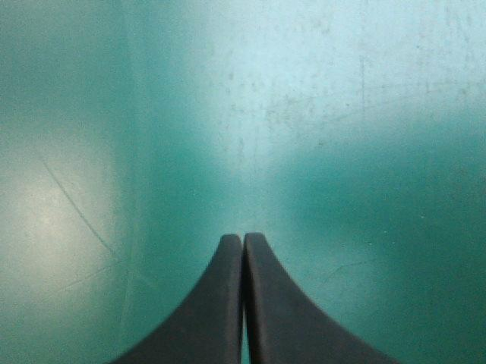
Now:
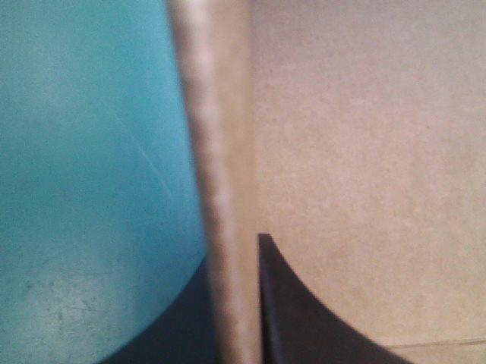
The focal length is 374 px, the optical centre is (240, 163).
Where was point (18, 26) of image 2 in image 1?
out of view
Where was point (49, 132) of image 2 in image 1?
out of view
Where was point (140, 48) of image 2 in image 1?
out of view
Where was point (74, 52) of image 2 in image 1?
out of view
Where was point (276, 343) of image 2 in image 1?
on the gripper
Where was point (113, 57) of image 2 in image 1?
out of view
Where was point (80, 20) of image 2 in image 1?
out of view
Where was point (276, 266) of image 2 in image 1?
on the gripper
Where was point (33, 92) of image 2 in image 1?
out of view
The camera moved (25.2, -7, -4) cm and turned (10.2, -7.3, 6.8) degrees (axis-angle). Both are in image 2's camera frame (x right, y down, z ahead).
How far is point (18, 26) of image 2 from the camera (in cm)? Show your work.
Match in image 1: out of view, so can't triangulate
Depth by eye ≈ 32.7 cm
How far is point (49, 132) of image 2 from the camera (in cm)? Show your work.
Match in image 1: out of view, so can't triangulate
Depth by eye ≈ 31.1 cm
